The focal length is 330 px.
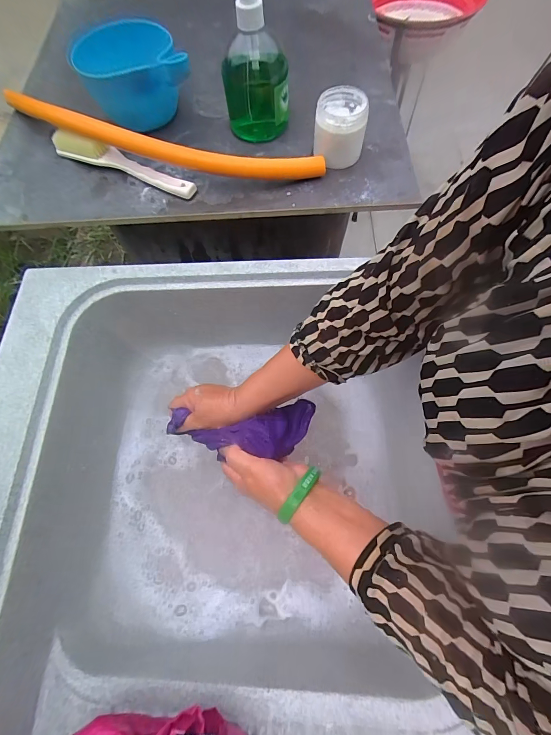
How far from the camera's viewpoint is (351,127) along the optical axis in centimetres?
40.0

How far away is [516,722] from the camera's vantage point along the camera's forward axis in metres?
0.192

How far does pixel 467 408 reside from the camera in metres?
0.192

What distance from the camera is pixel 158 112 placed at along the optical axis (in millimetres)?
465

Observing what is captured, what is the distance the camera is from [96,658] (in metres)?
0.374

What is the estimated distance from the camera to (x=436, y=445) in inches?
9.05

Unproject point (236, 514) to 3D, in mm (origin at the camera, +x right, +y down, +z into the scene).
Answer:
(-59, 221, 494)

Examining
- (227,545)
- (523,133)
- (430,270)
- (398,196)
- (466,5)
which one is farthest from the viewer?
(466,5)

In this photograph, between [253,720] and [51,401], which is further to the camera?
[51,401]

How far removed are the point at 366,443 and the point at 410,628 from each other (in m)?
0.289

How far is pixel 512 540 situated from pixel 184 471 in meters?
0.445

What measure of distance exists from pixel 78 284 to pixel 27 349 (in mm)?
106

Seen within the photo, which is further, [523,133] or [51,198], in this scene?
[51,198]

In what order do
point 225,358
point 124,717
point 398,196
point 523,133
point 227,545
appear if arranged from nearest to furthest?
point 523,133
point 124,717
point 398,196
point 227,545
point 225,358

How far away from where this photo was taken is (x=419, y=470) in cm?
49.4

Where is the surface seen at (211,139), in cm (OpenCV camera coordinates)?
(-9.4, -33.2, 47.8)

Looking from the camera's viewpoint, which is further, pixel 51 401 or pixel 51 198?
pixel 51 198

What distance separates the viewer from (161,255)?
0.574 metres

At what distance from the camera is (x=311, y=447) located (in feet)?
1.696

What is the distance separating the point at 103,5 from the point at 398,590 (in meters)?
1.049

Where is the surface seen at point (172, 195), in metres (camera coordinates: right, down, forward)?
(-0.137, -0.229, 0.435)

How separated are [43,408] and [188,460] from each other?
0.215m

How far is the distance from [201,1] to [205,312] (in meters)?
0.649
